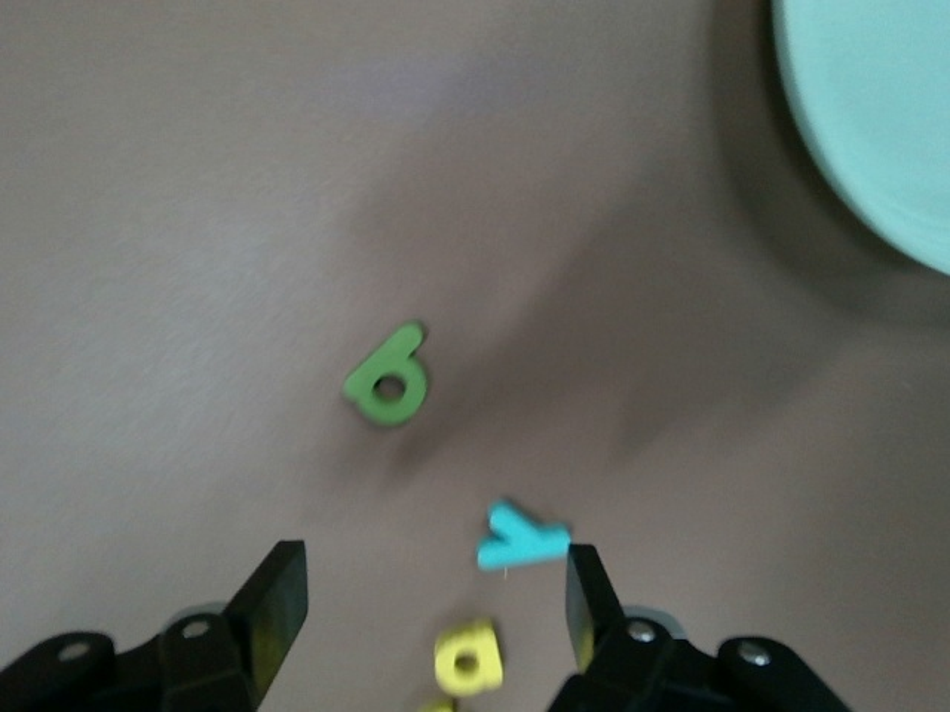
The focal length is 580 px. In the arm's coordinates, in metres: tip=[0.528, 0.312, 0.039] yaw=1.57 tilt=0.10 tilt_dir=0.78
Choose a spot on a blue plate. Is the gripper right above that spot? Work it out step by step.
Blue plate: at (866, 63)
Where the gripper would land: (439, 496)
Gap right in the image ≈ 0.142 m
Gap up in the image ≈ 0.149 m
Image right, in the arm's axes = (cos(yaw), sin(yaw)) = (cos(1.57), sin(1.57)) = (0.001, 1.000)
Image up, in the arm's axes = (-sin(yaw), cos(yaw)) = (-1.000, 0.001)
Move = gap right × image right + gap up × image up = 0.142 × (0.001, 1.000) + 0.149 × (-1.000, 0.001) = (-0.149, 0.142) m
New position = tip + move = (0.528, 0.312) + (-0.149, 0.142) = (0.379, 0.454) m
Length of the move = √((-0.149)² + 0.142²) = 0.206 m
Lined up (within 0.02 m)? 0.206 ≥ 0.02, so no
